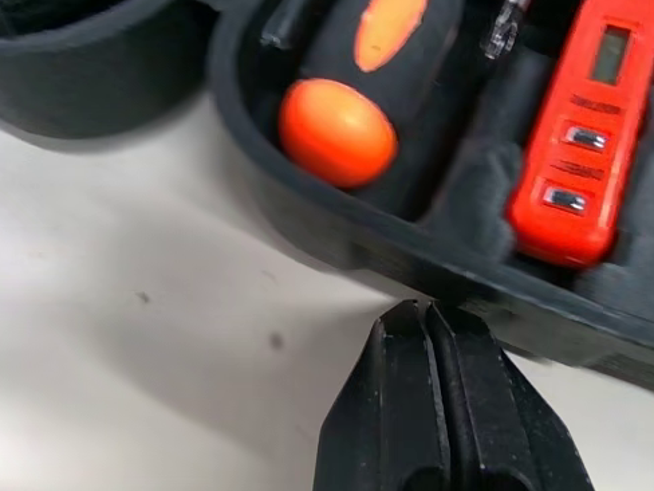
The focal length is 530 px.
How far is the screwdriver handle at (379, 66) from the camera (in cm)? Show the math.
Physical span ≈ 2.3 cm
Endpoints: (318, 35), (428, 91)
Apparent span = √((428 - 318)² + (91 - 35)²) = 123 px
Depth = focal length × physical span / apparent span = 530 × 2.3 / 123 = 9.9 cm
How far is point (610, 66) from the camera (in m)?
0.099
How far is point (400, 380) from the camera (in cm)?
7.1
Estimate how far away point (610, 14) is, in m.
0.104
